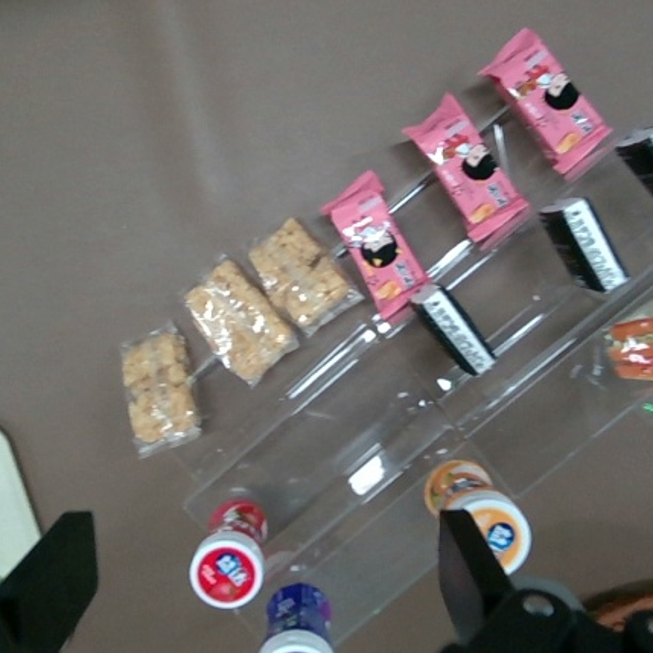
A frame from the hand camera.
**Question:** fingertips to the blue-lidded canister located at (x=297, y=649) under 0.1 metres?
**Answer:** No

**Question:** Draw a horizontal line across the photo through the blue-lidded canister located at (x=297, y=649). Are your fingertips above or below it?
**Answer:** Above

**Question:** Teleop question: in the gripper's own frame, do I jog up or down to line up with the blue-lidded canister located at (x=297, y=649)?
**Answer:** Down

